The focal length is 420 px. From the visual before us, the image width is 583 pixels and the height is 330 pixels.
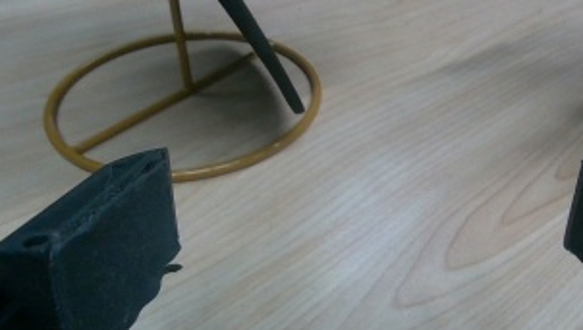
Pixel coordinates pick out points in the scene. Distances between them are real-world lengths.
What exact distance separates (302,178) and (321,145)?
0.090 feet

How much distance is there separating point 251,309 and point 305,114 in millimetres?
121

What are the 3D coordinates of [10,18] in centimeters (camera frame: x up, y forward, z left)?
(11.8, 35.5, 22.4)

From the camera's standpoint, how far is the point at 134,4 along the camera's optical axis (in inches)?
14.80

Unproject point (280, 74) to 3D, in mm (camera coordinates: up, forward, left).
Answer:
(44, 205, 5)

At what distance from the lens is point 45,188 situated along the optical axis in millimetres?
208

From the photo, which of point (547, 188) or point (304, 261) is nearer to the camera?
point (304, 261)

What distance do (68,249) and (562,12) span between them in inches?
17.41

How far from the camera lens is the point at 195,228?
186 millimetres

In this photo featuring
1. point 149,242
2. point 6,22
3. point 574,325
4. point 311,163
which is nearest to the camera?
point 149,242

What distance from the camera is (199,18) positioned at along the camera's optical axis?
35.4 cm

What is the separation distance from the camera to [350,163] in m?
0.215

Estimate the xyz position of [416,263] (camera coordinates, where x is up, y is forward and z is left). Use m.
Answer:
(-0.040, 0.168, -0.051)

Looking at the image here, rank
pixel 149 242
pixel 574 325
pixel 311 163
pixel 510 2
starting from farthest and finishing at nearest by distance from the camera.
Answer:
pixel 510 2 → pixel 311 163 → pixel 574 325 → pixel 149 242

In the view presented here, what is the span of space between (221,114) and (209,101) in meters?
0.017

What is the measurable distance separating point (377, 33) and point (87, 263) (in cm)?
30.5

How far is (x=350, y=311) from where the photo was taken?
154 mm

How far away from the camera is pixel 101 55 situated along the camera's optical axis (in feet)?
0.976

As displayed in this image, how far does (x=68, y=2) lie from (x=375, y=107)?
29.6 centimetres

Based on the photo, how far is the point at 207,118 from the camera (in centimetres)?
24.6

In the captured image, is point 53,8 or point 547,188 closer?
point 547,188

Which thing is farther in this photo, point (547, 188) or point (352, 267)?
point (547, 188)

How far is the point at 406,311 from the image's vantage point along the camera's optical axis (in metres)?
0.153
